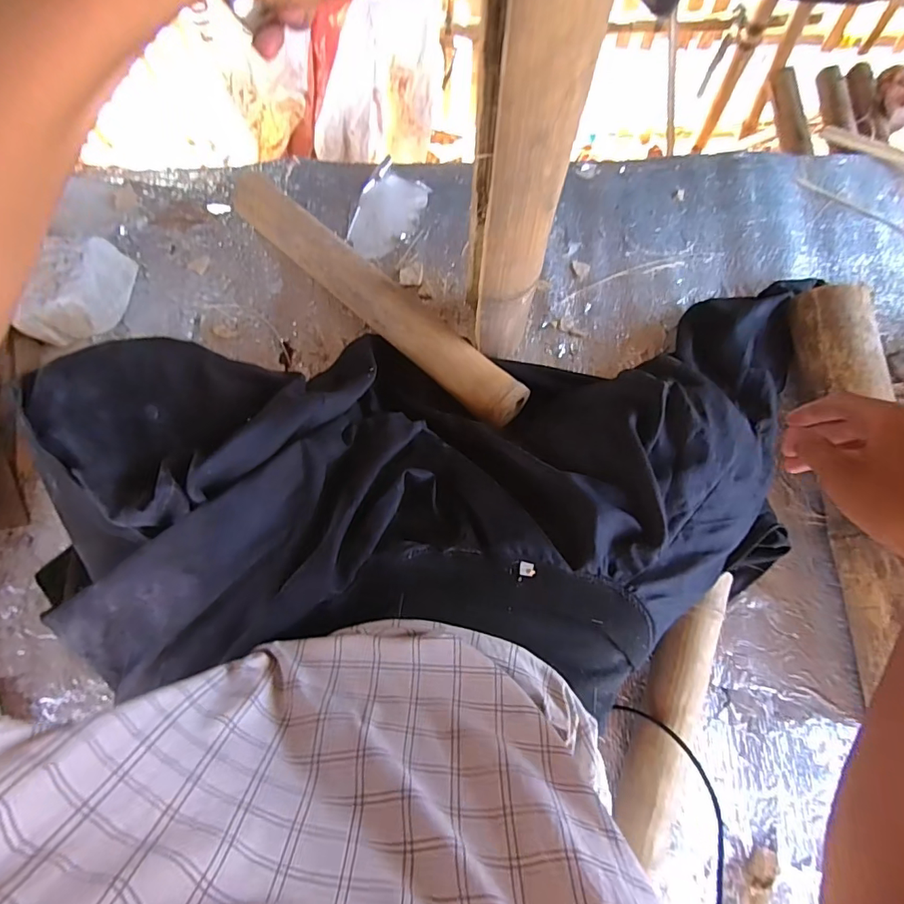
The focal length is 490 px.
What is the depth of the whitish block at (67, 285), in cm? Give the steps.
Edges: (102, 237), (57, 347)
Real span ≈ 16.6 cm
Span in the image = √((102 − 57)² + (347 − 237)²) = 119 px
Depth = focal length × real span ÷ span in the image = 490 × 16.6 ÷ 119 = 68.4 cm
